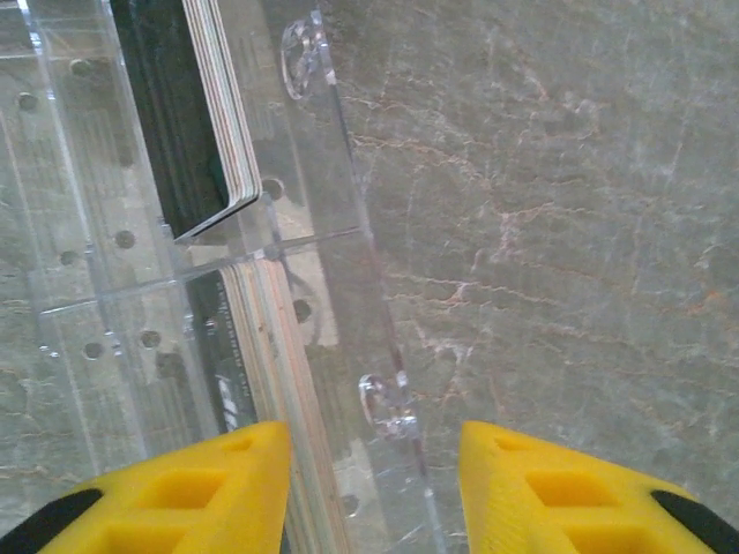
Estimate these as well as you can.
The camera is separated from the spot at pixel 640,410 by 25.8 cm.
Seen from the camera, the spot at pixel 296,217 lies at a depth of 20.2 cm.
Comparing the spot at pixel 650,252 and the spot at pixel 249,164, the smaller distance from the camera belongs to the spot at pixel 249,164.
